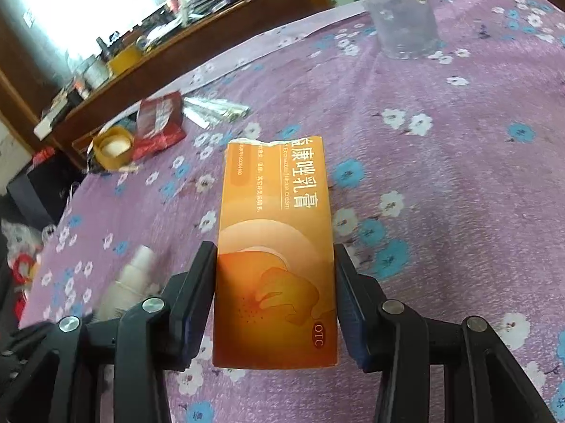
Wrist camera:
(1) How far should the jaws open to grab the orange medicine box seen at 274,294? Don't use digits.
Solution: Four centimetres
